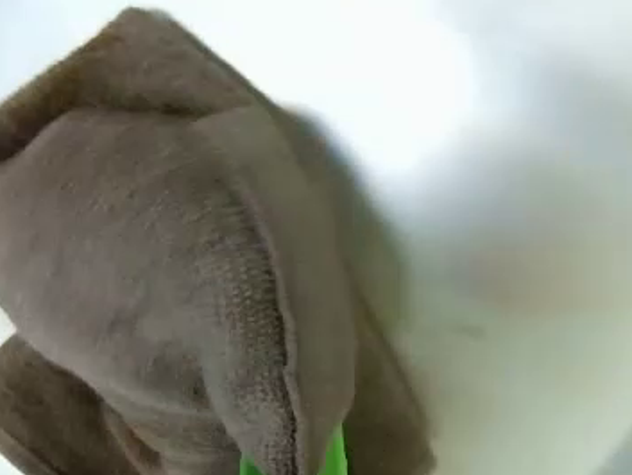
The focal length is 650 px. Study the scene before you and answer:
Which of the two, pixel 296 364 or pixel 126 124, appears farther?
pixel 126 124

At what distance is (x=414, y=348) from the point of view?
7.06 inches

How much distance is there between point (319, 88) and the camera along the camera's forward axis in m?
0.163

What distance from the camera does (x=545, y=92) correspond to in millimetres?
151

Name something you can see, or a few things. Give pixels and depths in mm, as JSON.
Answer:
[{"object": "tray", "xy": [555, 90], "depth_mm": 151}, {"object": "cloth", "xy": [163, 271], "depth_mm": 134}]

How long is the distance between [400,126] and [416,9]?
29 mm

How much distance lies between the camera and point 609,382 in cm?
16.9

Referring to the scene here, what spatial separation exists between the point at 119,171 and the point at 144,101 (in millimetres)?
31

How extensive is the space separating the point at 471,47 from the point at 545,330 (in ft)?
0.252

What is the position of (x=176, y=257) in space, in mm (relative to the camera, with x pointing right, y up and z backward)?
(-29, -4, -133)

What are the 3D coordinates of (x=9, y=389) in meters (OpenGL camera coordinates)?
(-0.100, -0.050, -0.196)

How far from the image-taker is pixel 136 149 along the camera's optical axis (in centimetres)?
14.4

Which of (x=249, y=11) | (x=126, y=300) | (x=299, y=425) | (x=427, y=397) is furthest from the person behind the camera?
(x=427, y=397)

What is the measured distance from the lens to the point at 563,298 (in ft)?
0.544

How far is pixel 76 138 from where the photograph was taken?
0.155m

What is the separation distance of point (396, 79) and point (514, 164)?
3.6 centimetres

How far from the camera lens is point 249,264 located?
0.402ft
